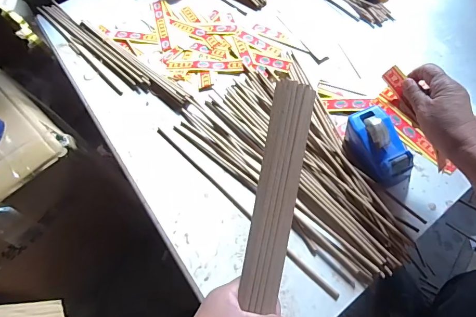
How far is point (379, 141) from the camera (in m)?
0.445
